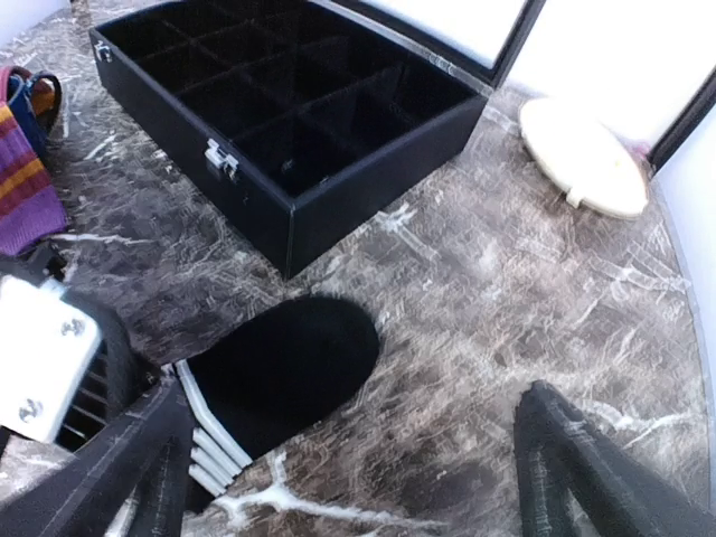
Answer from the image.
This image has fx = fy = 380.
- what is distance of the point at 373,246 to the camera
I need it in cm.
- Approximately 29.2 cm.
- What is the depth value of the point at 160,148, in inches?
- 12.2 in.
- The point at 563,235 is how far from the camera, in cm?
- I'd estimate 34.1 cm.
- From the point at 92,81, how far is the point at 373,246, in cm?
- Close to 39.7 cm.
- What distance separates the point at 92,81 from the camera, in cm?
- Estimated at 35.7 cm.
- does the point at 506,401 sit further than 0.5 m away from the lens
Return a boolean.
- False
